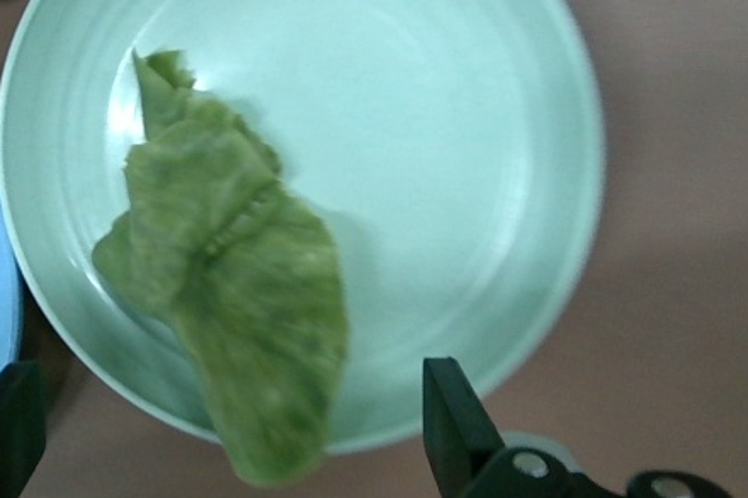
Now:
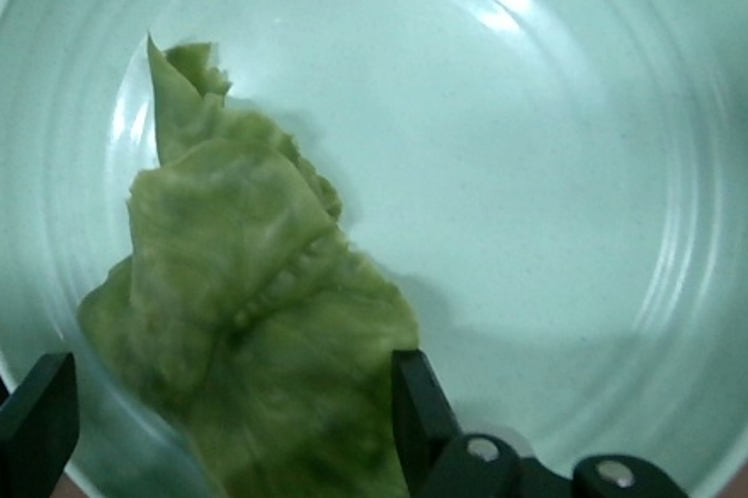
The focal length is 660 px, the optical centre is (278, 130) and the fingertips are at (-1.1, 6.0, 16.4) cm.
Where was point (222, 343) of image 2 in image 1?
[197, 265]
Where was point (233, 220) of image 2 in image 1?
[201, 177]
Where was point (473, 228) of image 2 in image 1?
[378, 175]
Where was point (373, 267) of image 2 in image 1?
[306, 207]
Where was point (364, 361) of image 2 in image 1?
[298, 270]
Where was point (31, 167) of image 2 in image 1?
[49, 148]
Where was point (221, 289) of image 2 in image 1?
[194, 226]
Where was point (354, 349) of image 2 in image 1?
[290, 262]
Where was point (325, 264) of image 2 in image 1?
[271, 207]
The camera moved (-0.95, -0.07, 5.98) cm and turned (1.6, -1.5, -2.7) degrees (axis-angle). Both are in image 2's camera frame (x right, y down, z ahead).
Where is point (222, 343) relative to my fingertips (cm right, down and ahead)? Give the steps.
Match in image 1: (197, 265)
Lens distortion: small
Corrected for the turn = (197, 265) rotated by (-1.6, 1.5, 2.7) degrees = (207, 280)
Shift in y = 280 - 343 = -63 px
Pixels from centre = 280 - 130 = 150 px
Depth = (focal length * move down - pixels from centre * move ahead) / shift = (660 * (-0.07) - 150 * 5.98) / (-63) = (-46.2 - 897) / (-63) = -943.2 / (-63) = 15.0 cm
Right of the camera = (x - centre x) * depth / focal length = (222 - 278) * 15.0 / 660 = -1.3 cm
Down from the camera = (y - centre y) * depth / focal length = (343 - 130) * 15.0 / 660 = 4.8 cm
From the fingertips = (right, down, depth) - fingertips = (-1.3, 4.8, 15.0) - (-1.1, 6.0, 16.4) = (-0.2, -1.2, -1.4) cm
Between the fingers? maybe
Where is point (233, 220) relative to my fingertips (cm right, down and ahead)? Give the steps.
Match in image 1: (201, 177)
Lens distortion: small
Corrected for the turn = (201, 177) rotated by (-1.6, 1.5, 2.7) degrees = (216, 192)
Shift in y = 192 - 220 = -28 px
Pixels from centre = 192 - 130 = 62 px
Depth = (focal length * move down - pixels from centre * move ahead) / shift = (660 * (-0.07) - 62 * 5.98) / (-28) = (-46.2 - 370.76) / (-28) = -416.96 / (-28) = 14.9 cm
Right of the camera = (x - centre x) * depth / focal length = (233 - 278) * 14.9 / 660 = -1.0 cm
Down from the camera = (y - centre y) * depth / focal length = (220 - 130) * 14.9 / 660 = 2.0 cm
From the fingertips = (right, down, depth) - fingertips = (-1.0, 2.0, 14.9) - (-1.1, 6.0, 16.4) = (0.1, -4.0, -1.5) cm
Between the fingers? no
